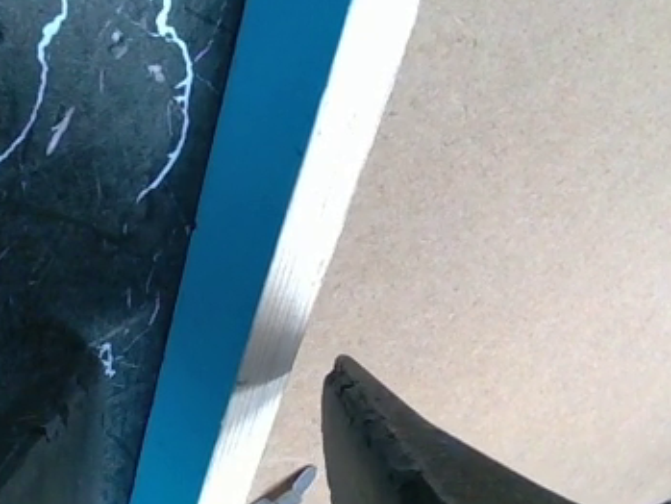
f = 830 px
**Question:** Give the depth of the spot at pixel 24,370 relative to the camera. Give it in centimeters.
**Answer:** It's roughly 13.4 cm from the lens.

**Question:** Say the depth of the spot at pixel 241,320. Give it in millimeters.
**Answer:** Roughly 141 mm.

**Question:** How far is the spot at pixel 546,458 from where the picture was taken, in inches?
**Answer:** Roughly 12.9 in from the viewpoint.

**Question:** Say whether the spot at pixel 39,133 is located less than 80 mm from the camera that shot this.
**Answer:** Nope.

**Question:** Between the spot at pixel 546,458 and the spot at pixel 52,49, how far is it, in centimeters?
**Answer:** About 27.3 cm.

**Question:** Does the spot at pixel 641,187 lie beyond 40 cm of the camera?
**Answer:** Nope.

